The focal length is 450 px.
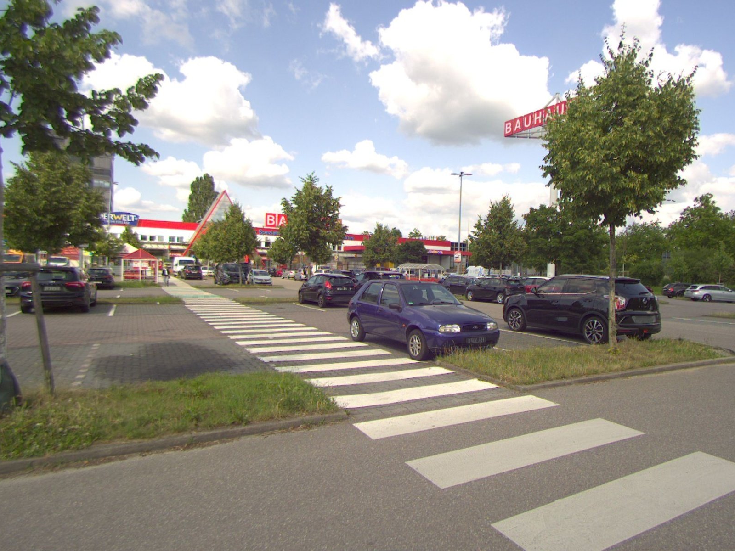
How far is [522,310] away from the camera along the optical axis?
40.2ft

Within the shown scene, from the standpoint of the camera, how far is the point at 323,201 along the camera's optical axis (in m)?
23.3

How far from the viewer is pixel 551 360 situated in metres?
7.13

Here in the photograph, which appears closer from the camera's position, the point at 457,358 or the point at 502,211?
the point at 457,358

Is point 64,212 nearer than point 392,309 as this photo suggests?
No

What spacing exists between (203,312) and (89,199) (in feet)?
24.8

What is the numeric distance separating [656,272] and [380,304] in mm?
68217

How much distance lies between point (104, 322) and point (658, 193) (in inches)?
501

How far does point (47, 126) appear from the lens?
4.44m

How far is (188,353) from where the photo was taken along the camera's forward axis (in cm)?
808

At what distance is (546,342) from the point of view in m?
9.80

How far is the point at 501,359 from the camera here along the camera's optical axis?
6970mm

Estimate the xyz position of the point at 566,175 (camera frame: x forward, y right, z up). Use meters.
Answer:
(7.52, 3.39, 1.63)

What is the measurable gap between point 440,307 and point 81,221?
626 inches

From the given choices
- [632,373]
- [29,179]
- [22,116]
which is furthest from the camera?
[29,179]

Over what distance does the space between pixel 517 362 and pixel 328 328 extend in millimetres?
5949

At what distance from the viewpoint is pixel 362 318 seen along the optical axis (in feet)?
31.6

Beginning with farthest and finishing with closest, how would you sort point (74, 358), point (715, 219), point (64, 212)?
1. point (715, 219)
2. point (64, 212)
3. point (74, 358)

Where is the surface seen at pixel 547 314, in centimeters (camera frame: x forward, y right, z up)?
(1148, 467, -98)

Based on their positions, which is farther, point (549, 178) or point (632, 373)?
point (549, 178)

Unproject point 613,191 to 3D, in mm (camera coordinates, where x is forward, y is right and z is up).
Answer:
(7202, 4033, 1333)

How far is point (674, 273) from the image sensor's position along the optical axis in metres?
51.7

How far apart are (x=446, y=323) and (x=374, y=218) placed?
1502 inches
